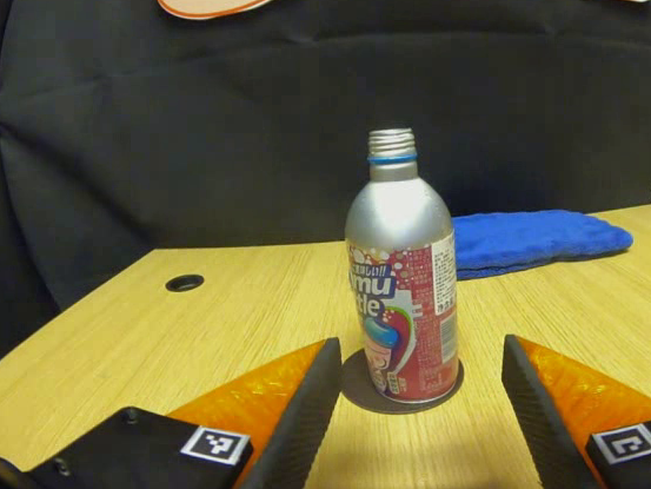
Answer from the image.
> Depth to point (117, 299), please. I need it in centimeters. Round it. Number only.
42
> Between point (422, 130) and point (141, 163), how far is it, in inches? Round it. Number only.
17
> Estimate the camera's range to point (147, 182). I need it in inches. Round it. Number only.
21
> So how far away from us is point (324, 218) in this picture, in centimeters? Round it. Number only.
53
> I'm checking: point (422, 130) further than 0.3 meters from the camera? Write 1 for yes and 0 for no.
1
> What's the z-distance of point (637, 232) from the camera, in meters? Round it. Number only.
0.37
